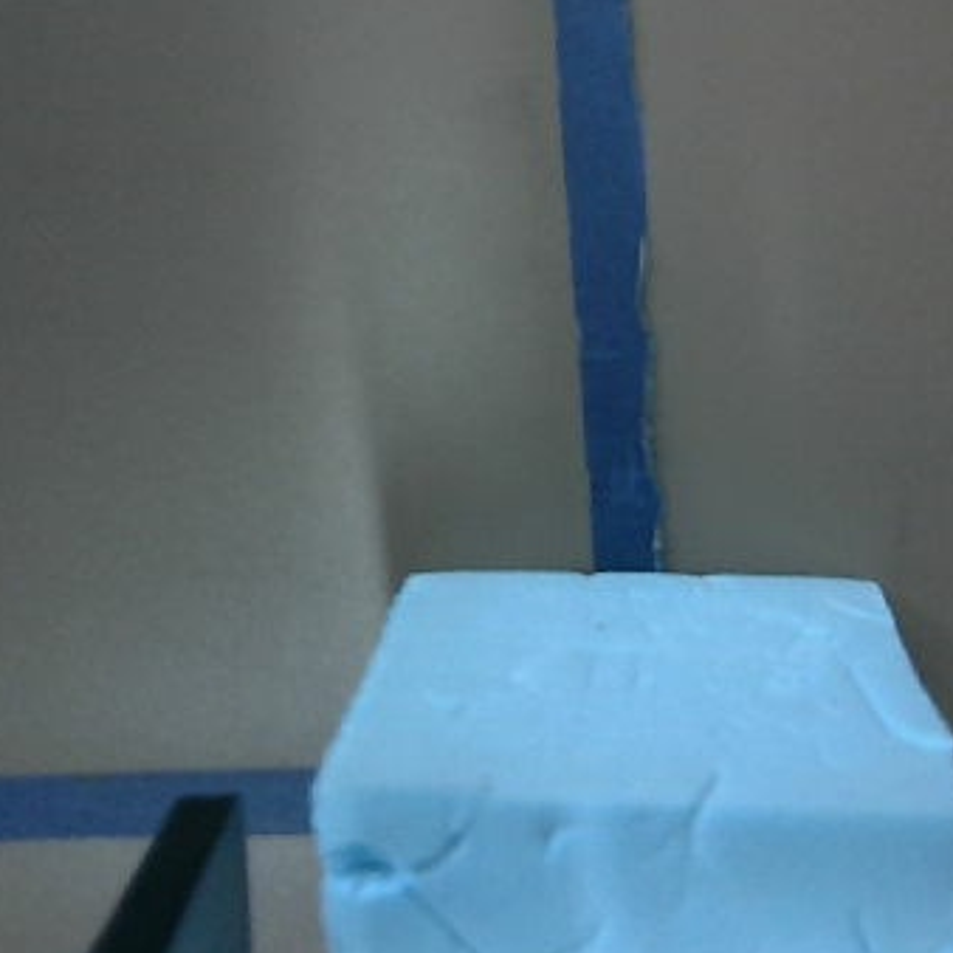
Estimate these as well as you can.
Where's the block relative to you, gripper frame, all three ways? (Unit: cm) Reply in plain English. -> In the tool frame, the block is offset from the fingertips by 0.4 centimetres to the left, 2.4 centimetres up and 4.4 centimetres back.
